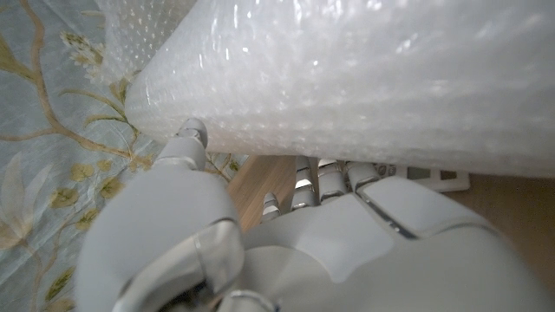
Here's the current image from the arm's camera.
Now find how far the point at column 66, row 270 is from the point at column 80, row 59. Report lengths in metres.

Around 0.305 m.

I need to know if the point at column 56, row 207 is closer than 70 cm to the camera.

Yes.

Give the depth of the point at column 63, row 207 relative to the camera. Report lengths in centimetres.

It's about 27.9 cm away.

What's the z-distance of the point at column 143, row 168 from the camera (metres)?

About 0.351 m from the camera.

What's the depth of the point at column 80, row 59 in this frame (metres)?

The depth is 0.323 m.

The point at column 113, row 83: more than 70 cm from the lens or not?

No.

